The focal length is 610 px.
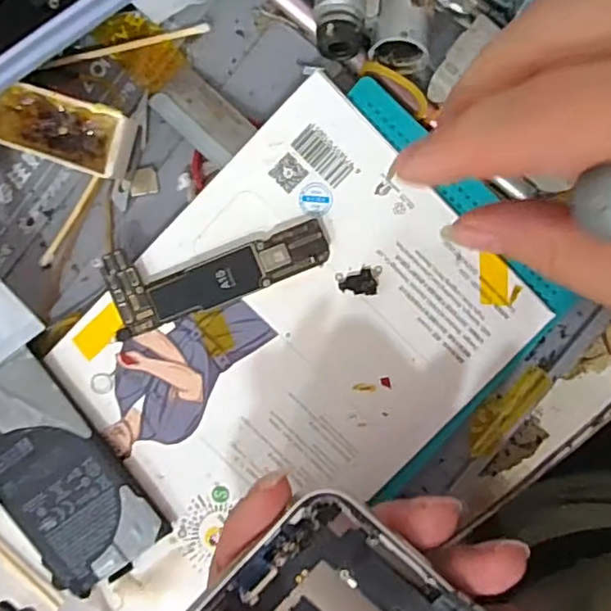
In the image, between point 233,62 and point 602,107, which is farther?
point 233,62

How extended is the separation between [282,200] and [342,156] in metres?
0.025

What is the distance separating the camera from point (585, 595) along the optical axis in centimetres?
33.8

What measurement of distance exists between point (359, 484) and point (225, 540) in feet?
0.191

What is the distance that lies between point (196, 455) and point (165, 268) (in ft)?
0.225

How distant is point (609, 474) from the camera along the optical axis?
0.450 meters

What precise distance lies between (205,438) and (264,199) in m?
0.088

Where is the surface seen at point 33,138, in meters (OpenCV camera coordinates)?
(-0.091, -0.056, 0.203)

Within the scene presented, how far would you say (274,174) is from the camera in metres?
0.208

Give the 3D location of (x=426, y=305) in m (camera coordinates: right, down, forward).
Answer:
(0.043, 0.000, 0.216)

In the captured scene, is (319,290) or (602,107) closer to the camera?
(602,107)

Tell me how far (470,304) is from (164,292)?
0.352 feet

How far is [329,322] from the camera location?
0.708 feet

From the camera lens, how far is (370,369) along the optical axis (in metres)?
0.218

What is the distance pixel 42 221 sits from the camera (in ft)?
0.713

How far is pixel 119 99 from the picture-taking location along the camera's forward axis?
0.698 ft

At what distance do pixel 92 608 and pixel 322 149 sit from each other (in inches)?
7.31

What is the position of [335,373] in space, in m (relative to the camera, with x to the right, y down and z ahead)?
(0.011, 0.024, 0.218)

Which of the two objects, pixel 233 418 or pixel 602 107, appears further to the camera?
pixel 233 418

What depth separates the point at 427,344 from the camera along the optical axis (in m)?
0.217

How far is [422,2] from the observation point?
0.639 ft
